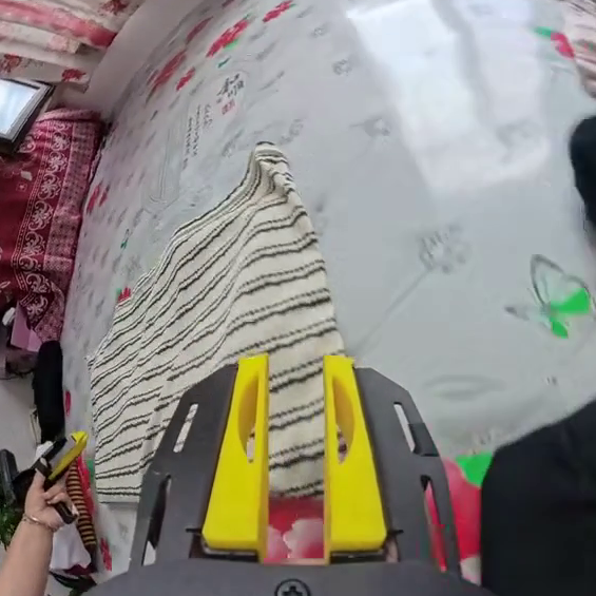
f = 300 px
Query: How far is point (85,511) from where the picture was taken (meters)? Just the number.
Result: 0.602
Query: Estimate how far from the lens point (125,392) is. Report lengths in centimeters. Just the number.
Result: 50.6
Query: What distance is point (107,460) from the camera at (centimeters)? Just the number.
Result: 51.8
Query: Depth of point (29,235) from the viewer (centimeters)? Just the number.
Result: 101.0
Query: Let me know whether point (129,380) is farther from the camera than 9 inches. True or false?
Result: True.
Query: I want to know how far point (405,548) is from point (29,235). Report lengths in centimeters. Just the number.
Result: 159.7
